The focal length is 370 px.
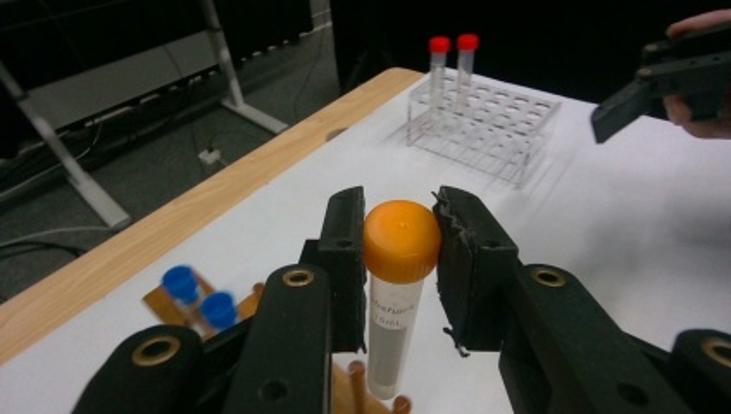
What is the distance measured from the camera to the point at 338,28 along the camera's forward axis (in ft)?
4.853

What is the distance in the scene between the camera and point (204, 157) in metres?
1.555

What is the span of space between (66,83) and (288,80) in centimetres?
103.5

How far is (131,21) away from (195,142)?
1.737 ft

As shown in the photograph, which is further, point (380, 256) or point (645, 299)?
point (645, 299)

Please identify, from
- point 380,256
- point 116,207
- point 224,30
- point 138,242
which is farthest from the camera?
point 224,30

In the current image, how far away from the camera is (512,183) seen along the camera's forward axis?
0.427 metres

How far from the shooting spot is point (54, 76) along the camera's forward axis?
1.352 m

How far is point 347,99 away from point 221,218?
32.7 centimetres

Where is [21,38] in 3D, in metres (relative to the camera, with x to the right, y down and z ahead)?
(-1.196, -0.588, 1.300)

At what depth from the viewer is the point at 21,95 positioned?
1214mm

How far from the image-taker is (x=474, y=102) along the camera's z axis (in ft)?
1.418

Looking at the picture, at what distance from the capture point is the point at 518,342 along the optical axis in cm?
7.1

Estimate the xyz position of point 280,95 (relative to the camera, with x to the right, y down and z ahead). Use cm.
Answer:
(-44.1, -58.5, 196.1)

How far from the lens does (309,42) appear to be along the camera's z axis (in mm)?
2523

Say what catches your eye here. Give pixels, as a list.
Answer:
- clear plastic tube (395, 302)

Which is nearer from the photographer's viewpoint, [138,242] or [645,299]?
[645,299]

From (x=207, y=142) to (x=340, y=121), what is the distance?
1276mm
